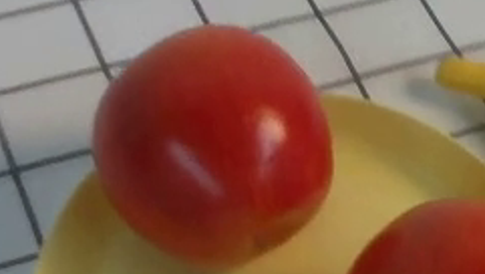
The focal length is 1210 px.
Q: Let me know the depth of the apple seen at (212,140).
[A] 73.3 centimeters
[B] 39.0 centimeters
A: [B] 39.0 centimeters
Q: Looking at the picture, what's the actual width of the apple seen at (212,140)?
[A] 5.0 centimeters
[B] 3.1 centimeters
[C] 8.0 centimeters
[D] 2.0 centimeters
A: [C] 8.0 centimeters
